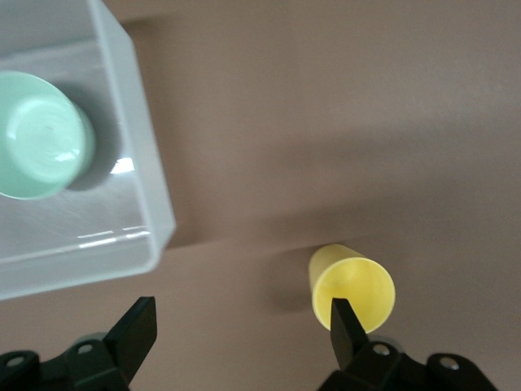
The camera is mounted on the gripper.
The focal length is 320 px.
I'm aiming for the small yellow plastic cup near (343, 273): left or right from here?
Right
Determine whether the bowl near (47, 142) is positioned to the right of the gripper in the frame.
Nope
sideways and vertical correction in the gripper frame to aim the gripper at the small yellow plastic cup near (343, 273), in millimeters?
Right: 102 mm, down: 40 mm
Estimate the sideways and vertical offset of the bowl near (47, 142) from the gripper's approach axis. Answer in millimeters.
Left: 226 mm, up: 108 mm
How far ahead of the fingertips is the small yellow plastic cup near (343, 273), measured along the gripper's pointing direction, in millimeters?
About 195 mm
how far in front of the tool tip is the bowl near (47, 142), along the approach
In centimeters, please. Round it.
About 19 cm
